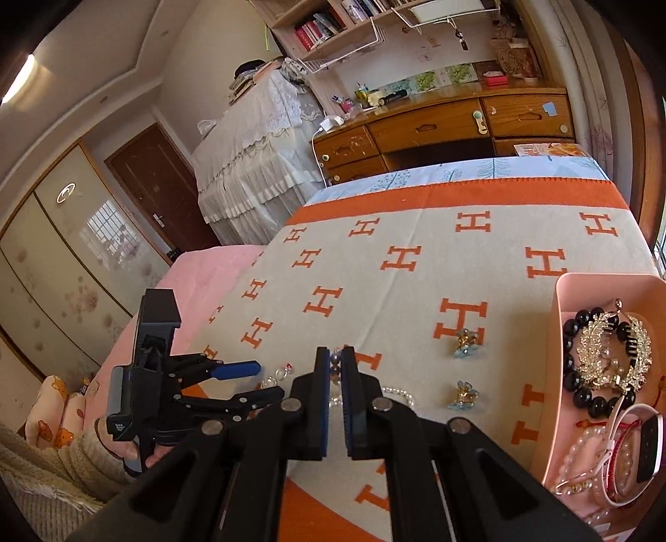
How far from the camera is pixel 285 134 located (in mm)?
1201

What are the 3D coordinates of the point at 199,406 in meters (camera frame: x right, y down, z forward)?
(-0.116, 0.102, 0.179)

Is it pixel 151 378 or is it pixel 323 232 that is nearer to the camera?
pixel 151 378

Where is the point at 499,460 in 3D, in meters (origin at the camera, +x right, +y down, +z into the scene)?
(0.045, 0.048, 0.046)

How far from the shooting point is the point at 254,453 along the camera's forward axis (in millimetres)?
57

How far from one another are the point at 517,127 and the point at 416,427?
38.81 inches

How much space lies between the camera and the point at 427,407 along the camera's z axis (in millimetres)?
169

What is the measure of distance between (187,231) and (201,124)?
1700 mm

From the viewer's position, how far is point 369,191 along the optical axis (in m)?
0.49

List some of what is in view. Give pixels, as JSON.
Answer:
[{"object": "pink box", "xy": [556, 334]}]

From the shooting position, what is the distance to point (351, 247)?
1.230 ft

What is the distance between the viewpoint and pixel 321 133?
1097mm

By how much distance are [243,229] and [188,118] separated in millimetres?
1734

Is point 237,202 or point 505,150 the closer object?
point 505,150

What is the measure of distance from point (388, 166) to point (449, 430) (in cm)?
116.0

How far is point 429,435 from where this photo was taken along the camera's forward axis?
0.215 feet

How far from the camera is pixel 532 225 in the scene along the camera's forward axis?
223 mm
